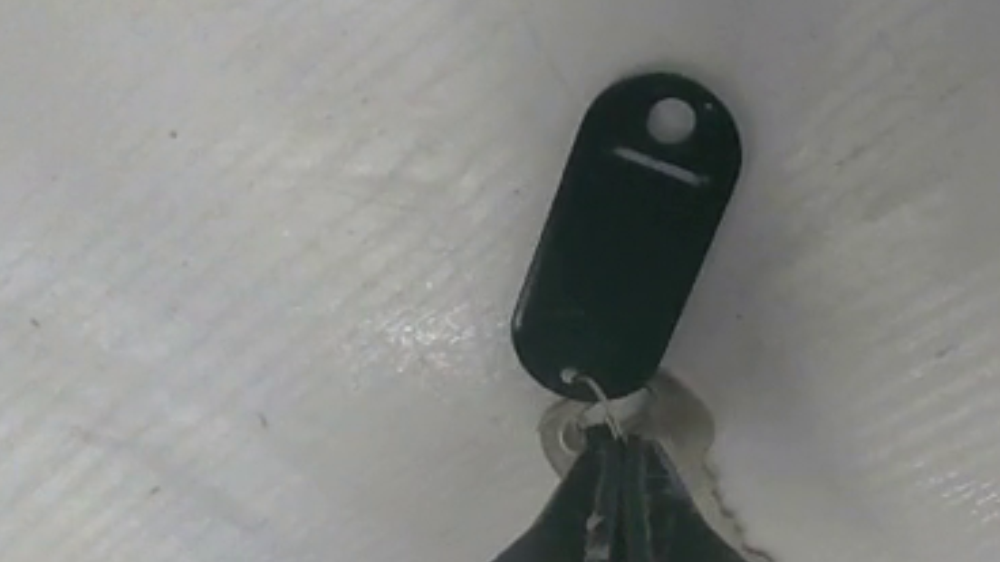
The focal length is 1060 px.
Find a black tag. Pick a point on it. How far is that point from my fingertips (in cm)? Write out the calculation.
Where the fingertips would meet: pixel (621, 463), depth ≈ 14.9 cm
Black tag: pixel (656, 158), depth ≈ 13.9 cm
Forward = object depth - fingertip depth = 13.9 - 14.9 = -1.0 cm
Right of the fingertips ≈ 0.5 cm
Down from the fingertips ≈ -4.1 cm
Straight-line distance = sqrt(forward^2 + right^2 + down^2) = sqrt((-1.0)^2 + 0.5^2 + (-4.1)^2) = 4.2 cm
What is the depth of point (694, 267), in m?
0.144
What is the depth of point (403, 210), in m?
0.145
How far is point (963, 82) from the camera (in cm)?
13.6
